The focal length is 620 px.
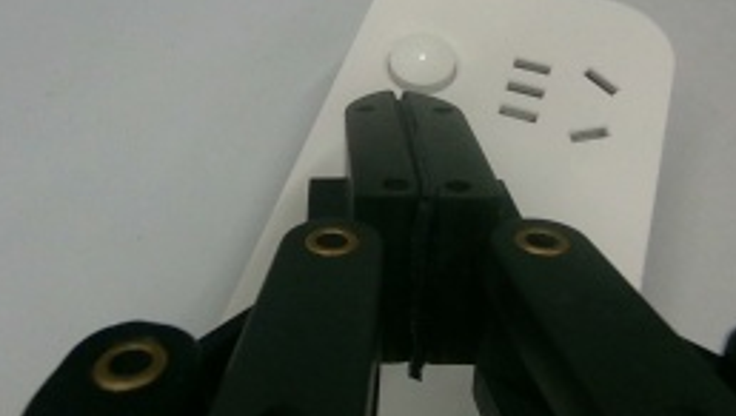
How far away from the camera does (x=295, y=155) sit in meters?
0.161

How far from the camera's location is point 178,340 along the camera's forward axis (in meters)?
0.064

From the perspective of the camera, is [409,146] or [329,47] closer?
[409,146]

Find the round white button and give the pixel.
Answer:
[423, 61]

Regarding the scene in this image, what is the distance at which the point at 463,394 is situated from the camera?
9.2 centimetres

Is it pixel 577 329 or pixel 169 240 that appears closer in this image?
pixel 577 329

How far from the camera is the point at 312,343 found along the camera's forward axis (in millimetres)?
61

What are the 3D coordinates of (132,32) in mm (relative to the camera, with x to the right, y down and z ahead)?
(-72, -54, 184)

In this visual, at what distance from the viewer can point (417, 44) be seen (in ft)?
0.443

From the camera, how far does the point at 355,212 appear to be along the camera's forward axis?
0.085 meters

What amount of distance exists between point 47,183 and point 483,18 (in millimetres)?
119

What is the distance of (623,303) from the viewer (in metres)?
0.067

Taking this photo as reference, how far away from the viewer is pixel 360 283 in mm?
70

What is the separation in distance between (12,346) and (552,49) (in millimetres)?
140

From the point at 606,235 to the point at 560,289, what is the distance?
0.051 metres

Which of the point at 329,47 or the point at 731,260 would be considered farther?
the point at 329,47

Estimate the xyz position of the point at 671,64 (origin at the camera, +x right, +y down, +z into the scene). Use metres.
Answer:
(0.065, -0.031, 0.132)

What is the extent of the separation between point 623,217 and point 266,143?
0.090 metres
